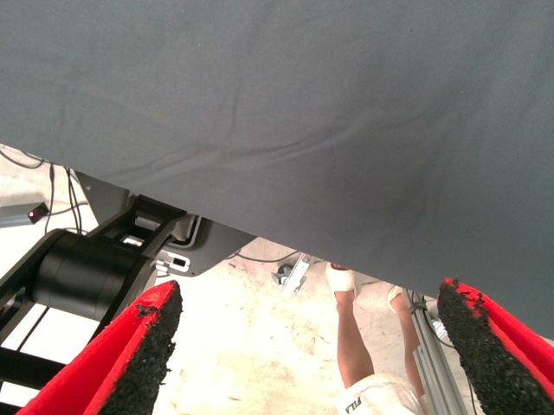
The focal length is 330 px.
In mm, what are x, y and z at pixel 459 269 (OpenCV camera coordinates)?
(157, 59, 292)

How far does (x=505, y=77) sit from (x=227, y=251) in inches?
33.58

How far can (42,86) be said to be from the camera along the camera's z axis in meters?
0.229

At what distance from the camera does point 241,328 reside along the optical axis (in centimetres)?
155.5

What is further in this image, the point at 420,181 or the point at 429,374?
the point at 429,374

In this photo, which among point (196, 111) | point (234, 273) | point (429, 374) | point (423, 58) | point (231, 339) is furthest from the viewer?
point (231, 339)

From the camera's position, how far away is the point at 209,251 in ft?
3.203

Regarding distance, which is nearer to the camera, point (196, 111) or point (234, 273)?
point (196, 111)

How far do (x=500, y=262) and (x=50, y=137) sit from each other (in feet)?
1.251

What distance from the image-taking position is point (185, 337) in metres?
1.571

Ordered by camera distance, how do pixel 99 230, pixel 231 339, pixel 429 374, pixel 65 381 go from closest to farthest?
pixel 65 381
pixel 99 230
pixel 429 374
pixel 231 339

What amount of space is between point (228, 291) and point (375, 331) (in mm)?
689

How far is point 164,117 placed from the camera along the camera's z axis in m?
0.235

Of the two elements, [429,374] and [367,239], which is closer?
[367,239]

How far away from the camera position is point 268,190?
264mm

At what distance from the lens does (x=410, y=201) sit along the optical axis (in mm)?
263

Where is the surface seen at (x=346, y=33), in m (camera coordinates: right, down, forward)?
(0.040, -0.105, 0.205)

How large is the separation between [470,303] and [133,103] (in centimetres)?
23.2

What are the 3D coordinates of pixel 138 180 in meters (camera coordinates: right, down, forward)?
(-0.114, -0.018, 0.262)

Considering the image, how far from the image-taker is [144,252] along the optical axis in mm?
602

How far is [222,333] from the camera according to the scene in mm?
1562

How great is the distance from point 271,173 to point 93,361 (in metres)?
0.201

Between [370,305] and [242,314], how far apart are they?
57.0 centimetres
